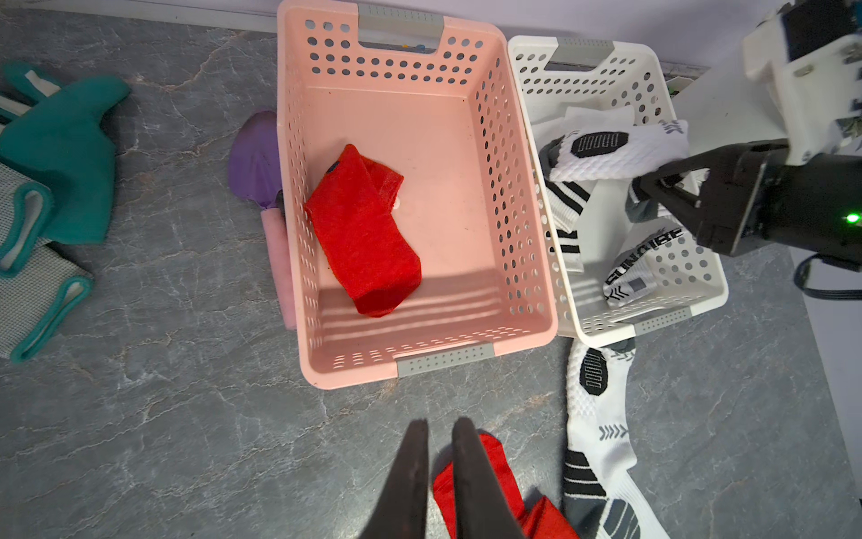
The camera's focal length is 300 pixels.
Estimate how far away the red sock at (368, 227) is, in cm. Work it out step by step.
Physical size ≈ 14.2 cm
Edge pixels: (339, 159), (401, 301)
Size in the image = √((401 − 339)² + (301 − 159)²) = 155 px
Distance from the camera = focal length × physical size ÷ size in the image = 300 × 14.2 ÷ 155 = 27.5 cm
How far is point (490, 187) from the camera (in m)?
0.34
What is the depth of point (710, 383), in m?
0.41
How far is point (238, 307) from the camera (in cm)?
27.7
